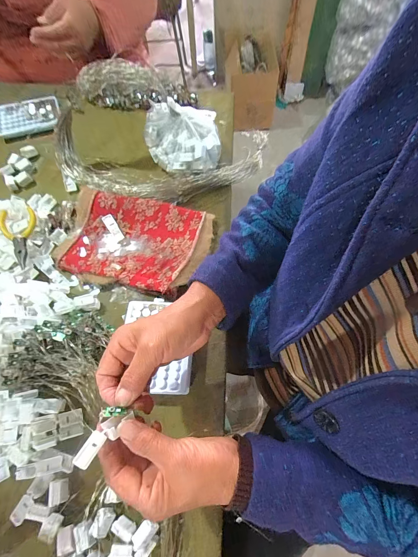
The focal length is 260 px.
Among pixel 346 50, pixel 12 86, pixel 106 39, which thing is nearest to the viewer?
pixel 106 39

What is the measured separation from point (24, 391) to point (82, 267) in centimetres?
19.7

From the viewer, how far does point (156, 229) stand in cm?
48.0

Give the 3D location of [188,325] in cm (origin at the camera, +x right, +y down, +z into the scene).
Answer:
(-1.8, 4.9, 25.0)

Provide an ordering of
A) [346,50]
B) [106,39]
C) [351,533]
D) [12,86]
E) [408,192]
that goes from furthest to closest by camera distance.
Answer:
[346,50]
[12,86]
[106,39]
[351,533]
[408,192]

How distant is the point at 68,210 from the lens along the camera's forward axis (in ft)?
1.65

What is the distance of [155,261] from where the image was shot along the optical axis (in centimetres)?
45.4

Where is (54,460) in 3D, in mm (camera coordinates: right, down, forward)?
(-190, 230, 315)

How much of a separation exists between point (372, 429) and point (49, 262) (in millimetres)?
515

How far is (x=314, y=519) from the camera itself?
0.19m

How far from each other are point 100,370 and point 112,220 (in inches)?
11.85

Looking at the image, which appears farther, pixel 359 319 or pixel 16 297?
pixel 16 297

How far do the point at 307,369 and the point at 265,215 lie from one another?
19.2 centimetres

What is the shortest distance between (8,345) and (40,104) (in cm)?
57.2

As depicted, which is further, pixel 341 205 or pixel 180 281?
pixel 180 281

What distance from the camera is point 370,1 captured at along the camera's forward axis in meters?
1.32

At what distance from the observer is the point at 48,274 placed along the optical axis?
47.3 centimetres

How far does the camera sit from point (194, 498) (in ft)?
0.64

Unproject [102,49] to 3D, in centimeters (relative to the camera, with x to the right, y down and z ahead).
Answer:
(-25.4, -55.9, 76.2)

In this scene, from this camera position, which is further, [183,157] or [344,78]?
[344,78]

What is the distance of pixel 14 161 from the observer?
0.61 meters

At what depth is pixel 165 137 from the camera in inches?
21.20

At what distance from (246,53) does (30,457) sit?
192.1cm
